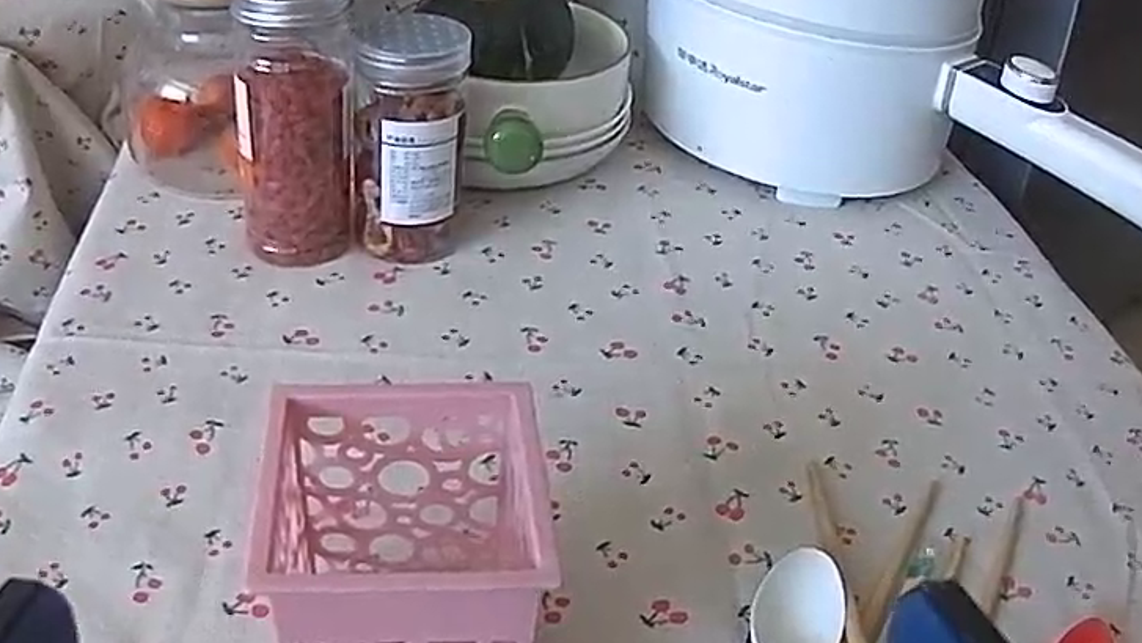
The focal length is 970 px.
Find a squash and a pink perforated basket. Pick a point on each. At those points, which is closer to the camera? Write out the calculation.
Squash: pixel (516, 13), depth ≈ 53.6 cm
Pink perforated basket: pixel (402, 524), depth ≈ 30.5 cm
Depths: 30.5 < 53.6
Answer: pink perforated basket
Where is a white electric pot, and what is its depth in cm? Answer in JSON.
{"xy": [812, 63], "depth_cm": 50.8}
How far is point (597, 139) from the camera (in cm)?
54.9
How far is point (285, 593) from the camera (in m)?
0.22
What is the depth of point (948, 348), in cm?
46.4
